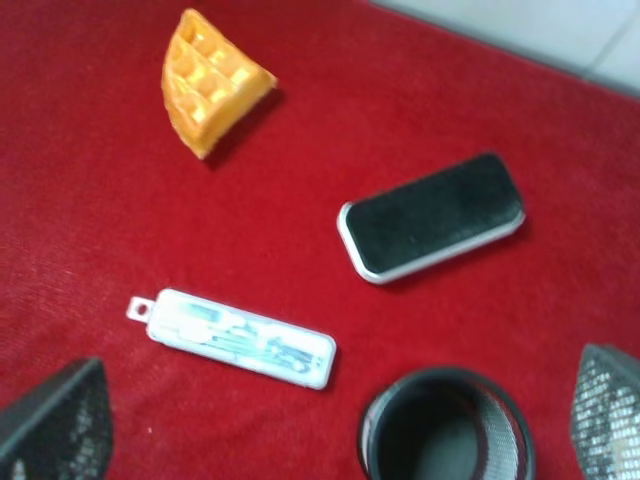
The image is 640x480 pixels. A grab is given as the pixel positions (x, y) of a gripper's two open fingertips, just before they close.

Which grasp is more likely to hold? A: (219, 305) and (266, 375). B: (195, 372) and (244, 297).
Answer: B

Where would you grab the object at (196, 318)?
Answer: [[229, 381], [255, 299]]

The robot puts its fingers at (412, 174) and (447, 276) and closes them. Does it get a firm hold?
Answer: Yes

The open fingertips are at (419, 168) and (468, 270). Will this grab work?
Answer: Yes

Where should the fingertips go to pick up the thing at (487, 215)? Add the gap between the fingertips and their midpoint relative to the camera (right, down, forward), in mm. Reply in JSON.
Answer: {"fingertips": [[404, 177], [450, 274]], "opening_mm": 81, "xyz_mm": [81, -14, 446]}

